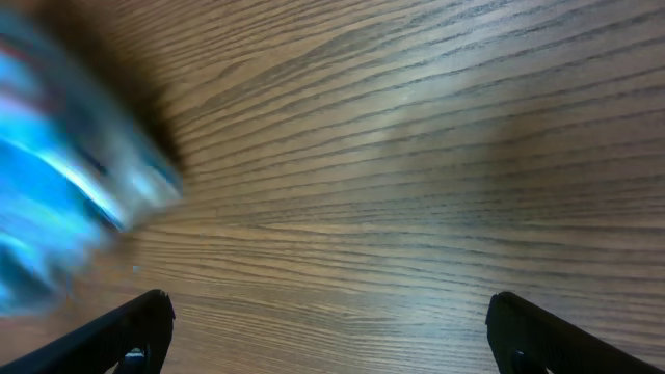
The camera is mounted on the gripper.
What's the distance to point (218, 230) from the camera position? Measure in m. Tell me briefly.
About 0.285 meters.
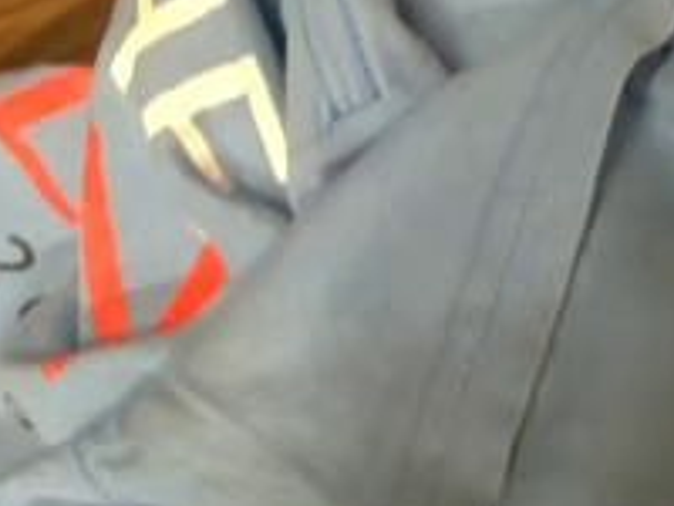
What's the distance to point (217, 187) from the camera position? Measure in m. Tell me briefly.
About 0.197 meters.
